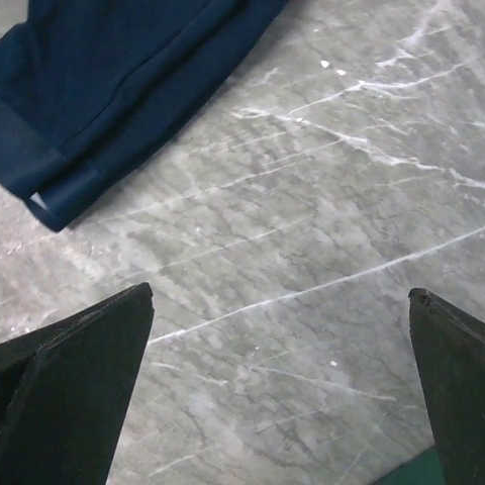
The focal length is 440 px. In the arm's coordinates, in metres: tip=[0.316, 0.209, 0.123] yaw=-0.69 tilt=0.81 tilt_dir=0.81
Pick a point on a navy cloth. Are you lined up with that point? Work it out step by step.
Navy cloth: pixel (99, 75)
Spot straight below the gripper: (271, 260)
Error right in the image ≈ -0.088 m
Error up in the image ≈ 0.099 m
Image right, in the arm's axes = (cos(yaw), sin(yaw)) = (cos(-0.69), sin(-0.69)) = (0.771, -0.637)
Image up, in the arm's axes = (-sin(yaw), cos(yaw)) = (0.637, 0.771)
Move = error right × image right + error up × image up = -0.088 × (0.771, -0.637) + 0.099 × (0.637, 0.771) = (-0.005, 0.132) m
Target = tip + move = (0.316, 0.209) + (-0.005, 0.132) = (0.311, 0.341) m
Length of the move = √((-0.005)² + 0.132²) = 0.132 m
Lined up (within 0.02 m)? 0.132 ≥ 0.02, so no
